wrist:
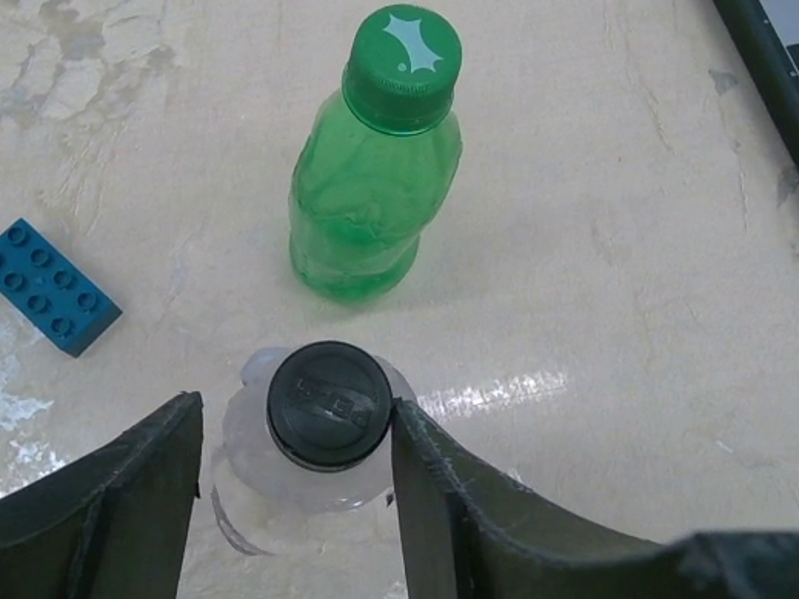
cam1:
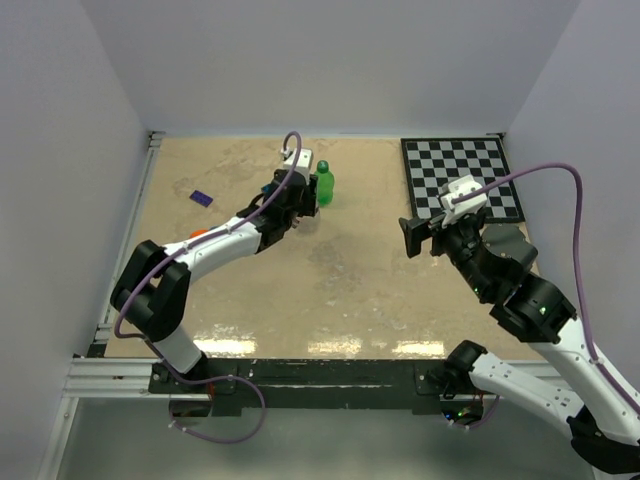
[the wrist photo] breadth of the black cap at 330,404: 2.8 cm
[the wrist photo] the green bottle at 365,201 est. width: 4.9 cm
